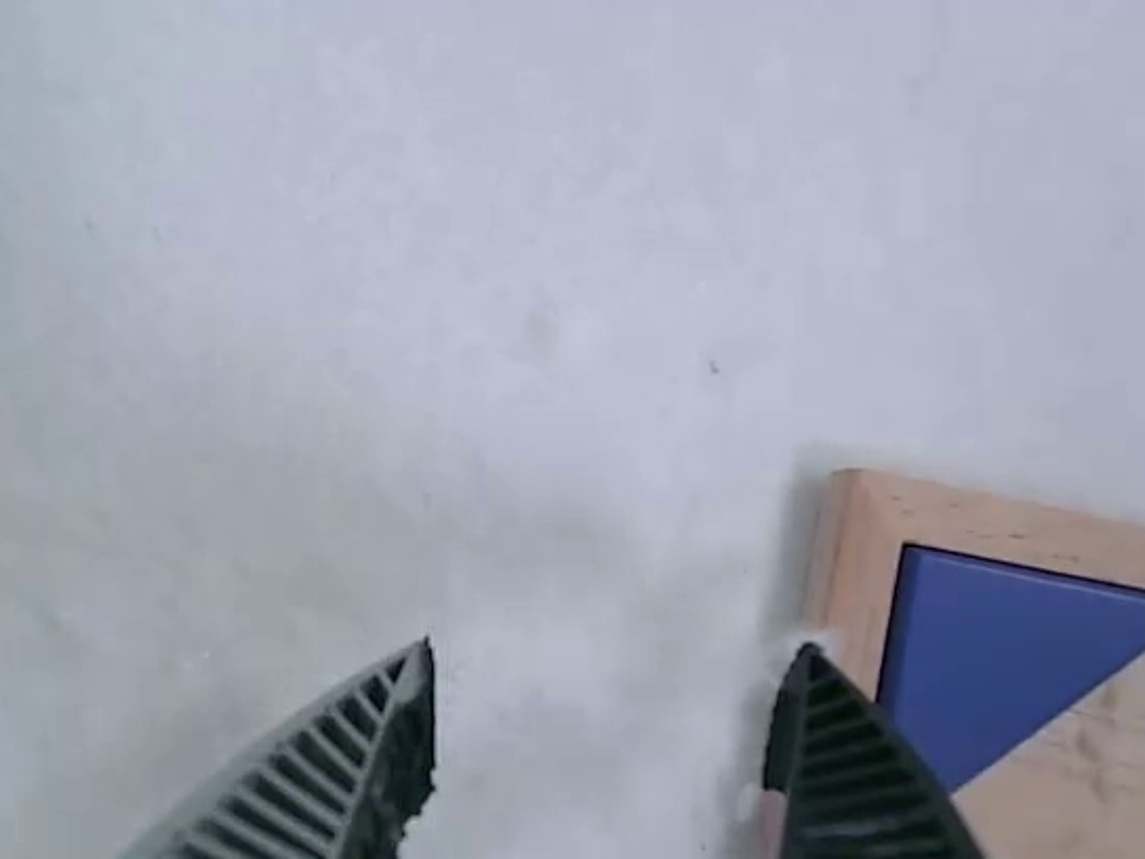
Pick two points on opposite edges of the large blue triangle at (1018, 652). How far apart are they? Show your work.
Real span ~ 2.8 cm
Edges: (998, 759), (1035, 571)
Apparent span = sqrt((1035 - 998)**2 + (759 - 571)**2) = 192 px
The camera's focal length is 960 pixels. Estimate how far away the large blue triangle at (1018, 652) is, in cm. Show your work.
Depth = focal length * real span / apparent span = 960 * 2.8 / 192 = 14.0 cm
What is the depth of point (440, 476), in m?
0.14
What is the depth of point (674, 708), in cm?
14.4
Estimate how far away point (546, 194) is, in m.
0.14
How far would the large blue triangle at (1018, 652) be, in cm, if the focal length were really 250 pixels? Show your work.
Depth = focal length * real span / apparent span = 250 * 2.8 / 192 = 3.6 cm
